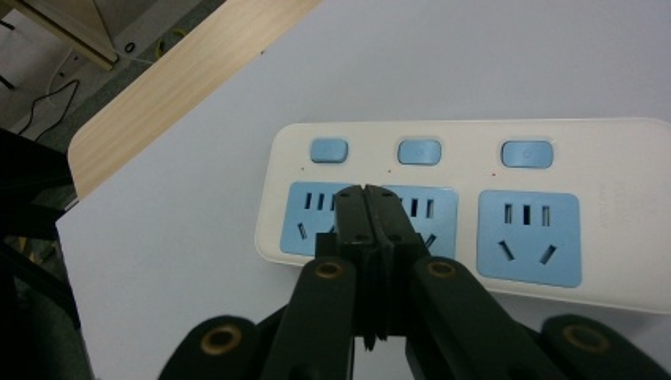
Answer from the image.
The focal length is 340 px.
Measured horizontally, which side edge of the photo is a shorter distance from the blue switch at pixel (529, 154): left or right?
1) right
2) left
1
Is the power strip neither left of the centre nor in the exact middle of the photo?
1) no
2) yes
2
